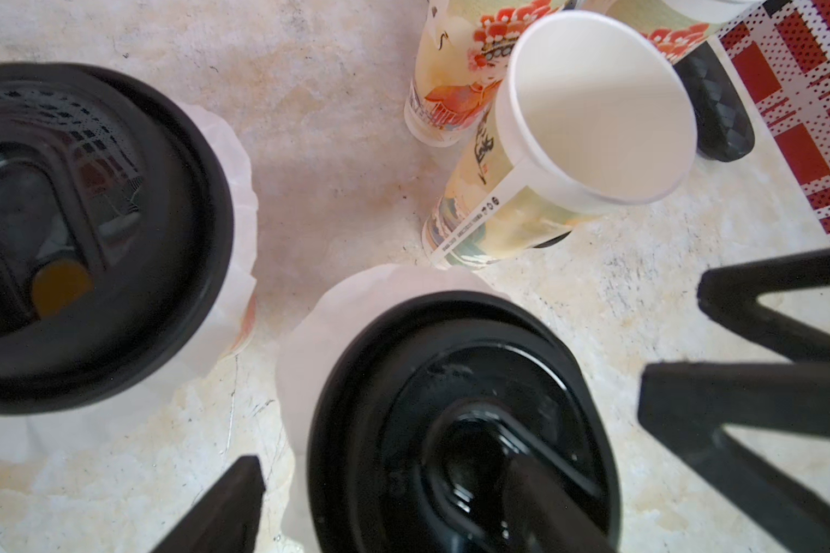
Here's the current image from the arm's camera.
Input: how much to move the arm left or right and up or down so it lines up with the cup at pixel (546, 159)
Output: right: 64 millimeters / up: 58 millimeters
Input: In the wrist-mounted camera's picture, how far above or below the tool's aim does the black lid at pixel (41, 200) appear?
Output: up: 61 millimeters
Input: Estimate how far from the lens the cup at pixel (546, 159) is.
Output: 141 millimeters
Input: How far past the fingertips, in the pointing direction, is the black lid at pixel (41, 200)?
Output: 23 millimeters
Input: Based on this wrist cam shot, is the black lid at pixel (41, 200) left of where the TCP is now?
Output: yep
